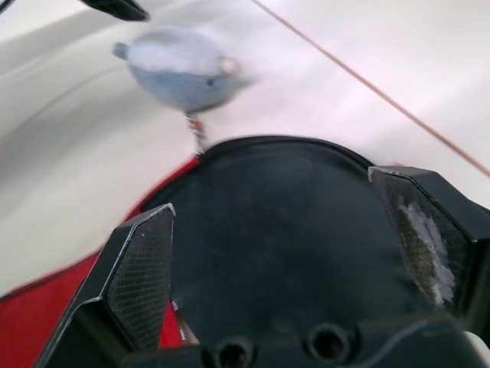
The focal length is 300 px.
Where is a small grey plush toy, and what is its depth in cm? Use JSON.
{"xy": [176, 63], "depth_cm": 25.2}
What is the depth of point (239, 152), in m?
0.222
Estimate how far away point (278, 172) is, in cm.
21.4
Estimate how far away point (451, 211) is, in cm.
6.3
